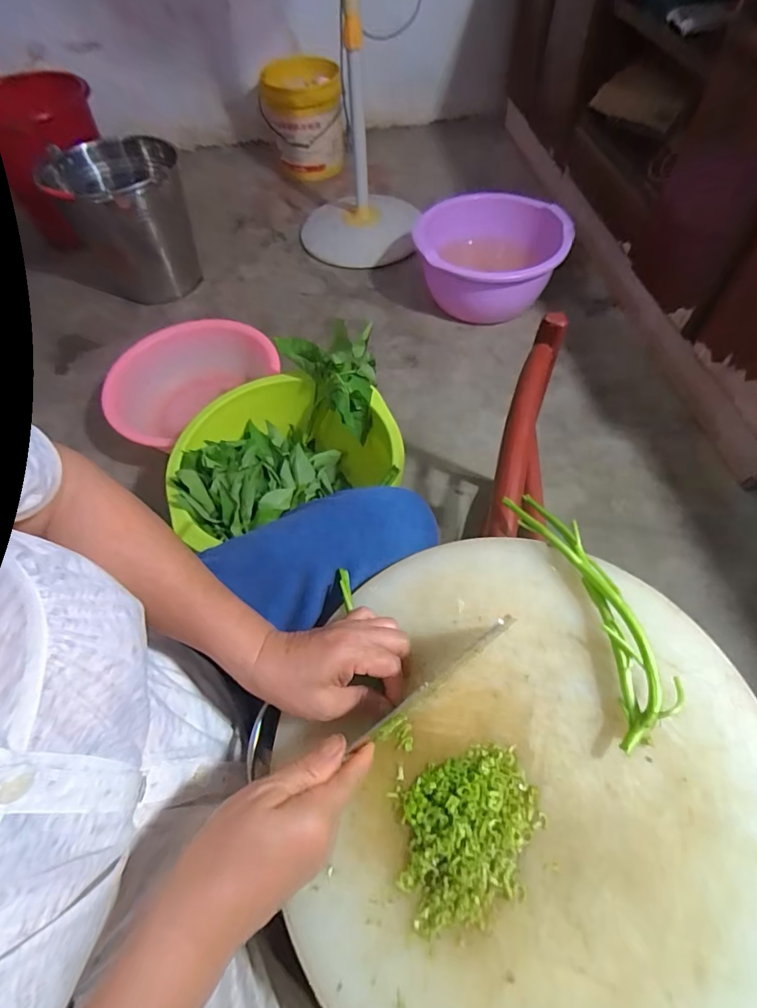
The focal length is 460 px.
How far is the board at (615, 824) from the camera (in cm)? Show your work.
Opposite edges: (284, 909), (756, 906)
Actual size ~ 34.6 cm
Apparent size = sqrt((756 - 284)**2 + (909 - 906)**2) = 472 px
Distance = focal length * actual size / apparent size = 460 * 34.6 / 472 = 33.7 cm
